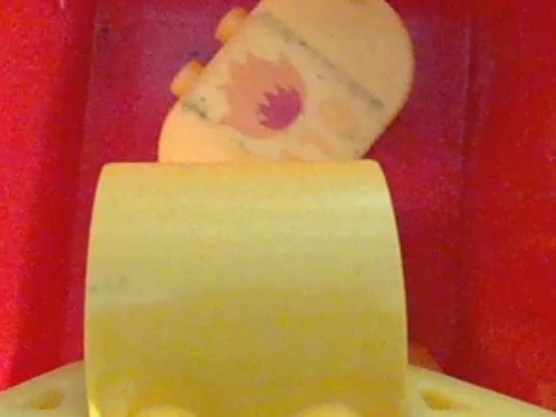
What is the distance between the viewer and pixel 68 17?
0.168m

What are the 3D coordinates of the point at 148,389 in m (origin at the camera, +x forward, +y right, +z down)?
(0.071, -0.012, 0.017)

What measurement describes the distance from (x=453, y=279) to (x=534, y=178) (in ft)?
0.184

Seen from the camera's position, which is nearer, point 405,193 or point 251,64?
point 251,64

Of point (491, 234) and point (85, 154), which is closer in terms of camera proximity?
point (491, 234)

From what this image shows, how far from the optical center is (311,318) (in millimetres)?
72

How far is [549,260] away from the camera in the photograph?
12.7 centimetres

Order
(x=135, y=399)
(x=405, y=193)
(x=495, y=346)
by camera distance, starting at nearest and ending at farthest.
(x=135, y=399)
(x=495, y=346)
(x=405, y=193)

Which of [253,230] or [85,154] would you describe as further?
[85,154]

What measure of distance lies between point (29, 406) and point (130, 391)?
15 millimetres

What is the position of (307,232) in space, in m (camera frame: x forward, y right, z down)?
(0.074, 0.003, 0.002)

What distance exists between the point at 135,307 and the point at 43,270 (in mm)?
107

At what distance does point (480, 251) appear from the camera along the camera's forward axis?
0.550ft

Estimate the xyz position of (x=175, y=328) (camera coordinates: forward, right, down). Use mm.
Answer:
(71, -10, 11)

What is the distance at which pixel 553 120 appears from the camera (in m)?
0.129

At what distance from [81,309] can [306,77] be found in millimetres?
84

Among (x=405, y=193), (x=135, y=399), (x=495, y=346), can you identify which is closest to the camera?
(x=135, y=399)

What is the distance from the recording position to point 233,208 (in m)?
0.075

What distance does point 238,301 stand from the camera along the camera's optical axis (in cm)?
7.2

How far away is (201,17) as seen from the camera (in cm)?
18.8

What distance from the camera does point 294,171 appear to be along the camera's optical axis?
0.266ft

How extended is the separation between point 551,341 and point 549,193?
0.024 metres

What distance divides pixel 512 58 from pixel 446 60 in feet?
0.106
